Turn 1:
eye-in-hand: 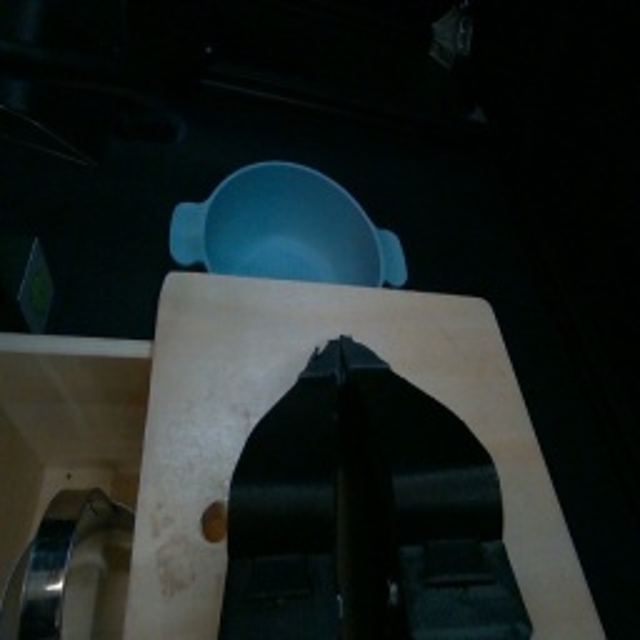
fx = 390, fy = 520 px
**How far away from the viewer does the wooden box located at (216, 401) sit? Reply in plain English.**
Close to 0.123 m.

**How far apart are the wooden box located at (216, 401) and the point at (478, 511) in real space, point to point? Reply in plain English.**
Estimated: 0.081 m.

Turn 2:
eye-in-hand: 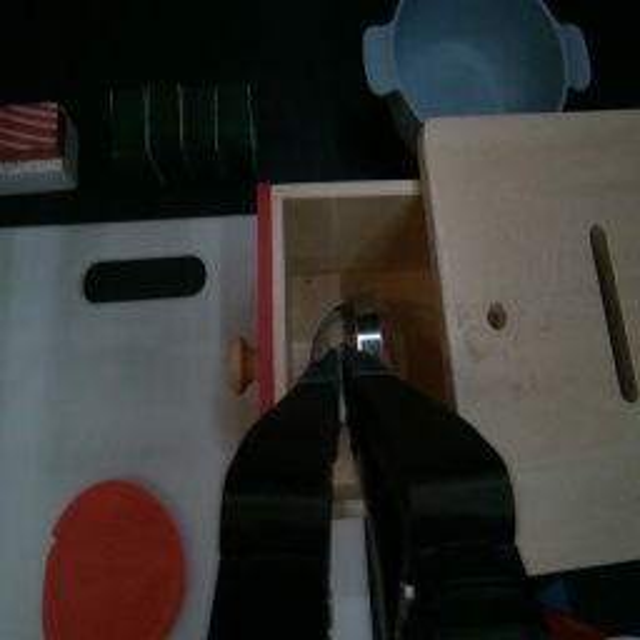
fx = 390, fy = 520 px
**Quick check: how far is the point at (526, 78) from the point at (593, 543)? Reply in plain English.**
Roughly 0.239 m.

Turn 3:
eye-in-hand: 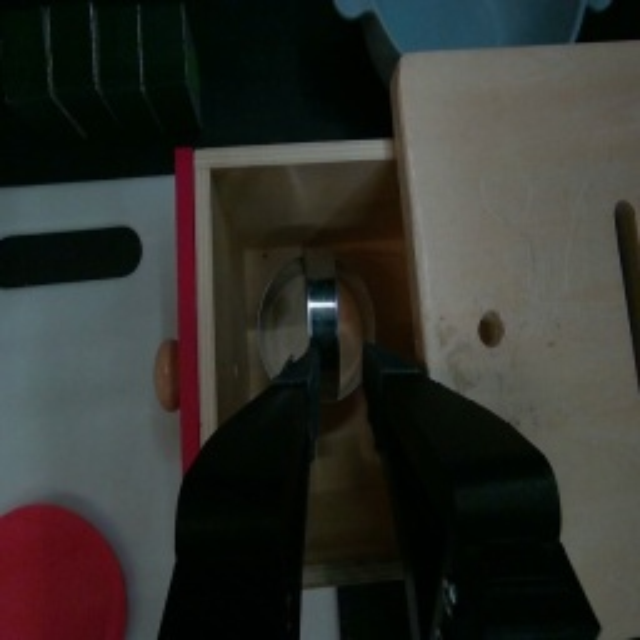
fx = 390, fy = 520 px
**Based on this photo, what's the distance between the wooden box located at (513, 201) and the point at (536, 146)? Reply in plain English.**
My estimate is 0.017 m.

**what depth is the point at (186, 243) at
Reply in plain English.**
0.131 m.

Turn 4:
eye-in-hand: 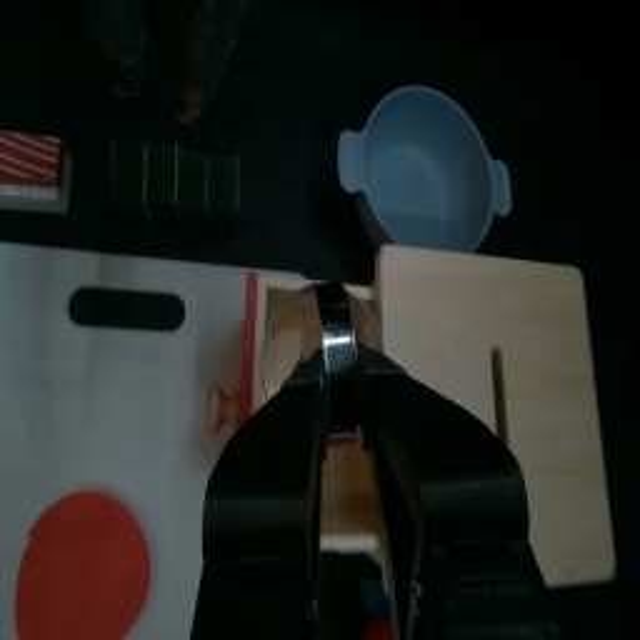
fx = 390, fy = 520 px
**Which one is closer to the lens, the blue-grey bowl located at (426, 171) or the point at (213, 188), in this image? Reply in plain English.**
The point at (213, 188) is closer.

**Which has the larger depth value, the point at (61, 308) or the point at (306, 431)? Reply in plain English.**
The point at (61, 308) lies farther out.

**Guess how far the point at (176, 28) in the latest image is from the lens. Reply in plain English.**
The point at (176, 28) in the latest image sits about 0.343 m away.

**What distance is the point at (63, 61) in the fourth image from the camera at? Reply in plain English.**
Depth: 0.314 m.

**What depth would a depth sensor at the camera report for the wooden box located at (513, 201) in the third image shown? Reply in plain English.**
The depth is 0.129 m.

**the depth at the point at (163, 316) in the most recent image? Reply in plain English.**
Roughly 0.297 m.

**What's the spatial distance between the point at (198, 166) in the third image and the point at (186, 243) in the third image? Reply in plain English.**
It's about 0.021 m.

